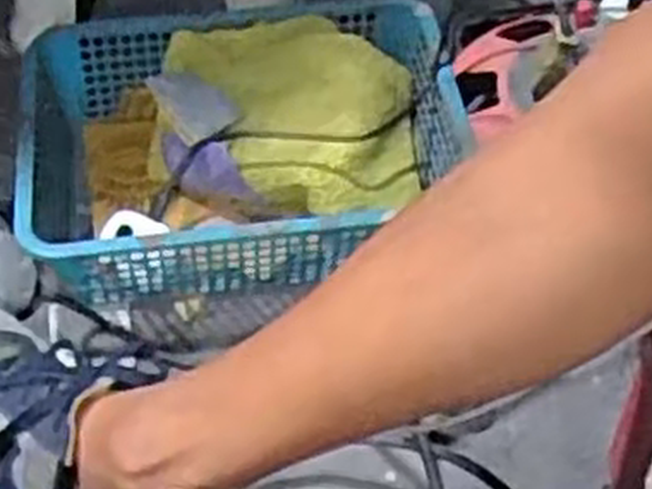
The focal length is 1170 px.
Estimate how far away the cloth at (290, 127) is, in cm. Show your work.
Edges: (161, 70), (408, 70)
True span ≈ 17.3 cm
Span in the image = 408 − 161 = 247 px
Distance from the camera = focal length × true span / span in the image = 1170 × 17.3 / 247 = 81.9 cm
